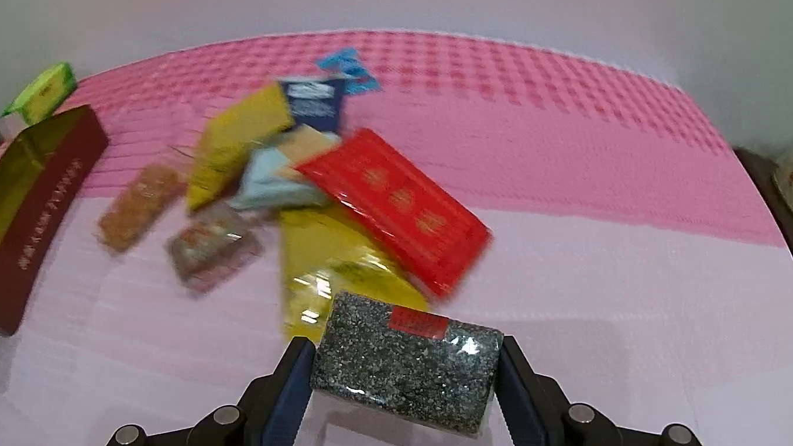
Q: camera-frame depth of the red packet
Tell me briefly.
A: About 190 mm.
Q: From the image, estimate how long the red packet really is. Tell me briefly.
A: It comes to about 102 mm.
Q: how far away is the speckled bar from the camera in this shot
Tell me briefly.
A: It's about 105 mm away.
